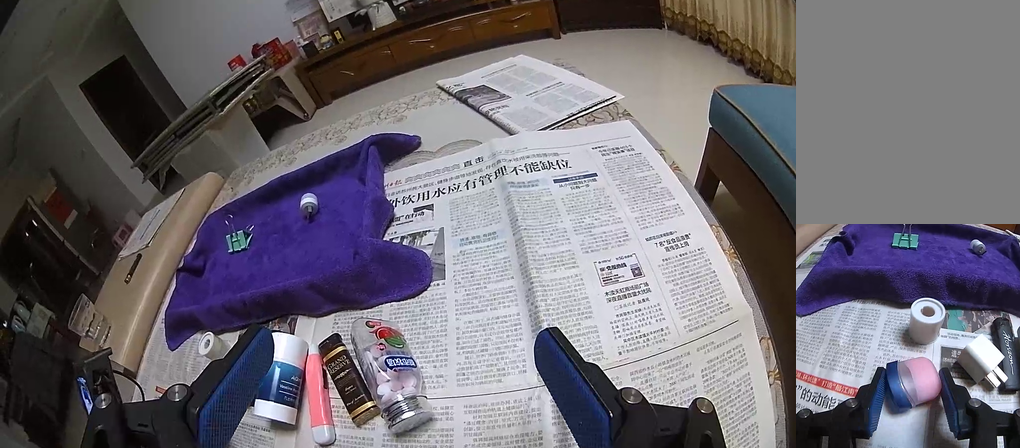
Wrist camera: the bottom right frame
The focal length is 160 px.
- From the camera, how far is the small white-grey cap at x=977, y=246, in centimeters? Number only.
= 24.3
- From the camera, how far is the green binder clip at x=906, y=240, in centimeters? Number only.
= 23.9
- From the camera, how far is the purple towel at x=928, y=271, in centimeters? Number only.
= 15.2
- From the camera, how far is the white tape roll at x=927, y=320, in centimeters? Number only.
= 12.5
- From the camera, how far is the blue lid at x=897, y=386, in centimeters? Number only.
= 9.9
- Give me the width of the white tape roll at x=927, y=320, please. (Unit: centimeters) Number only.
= 2.7
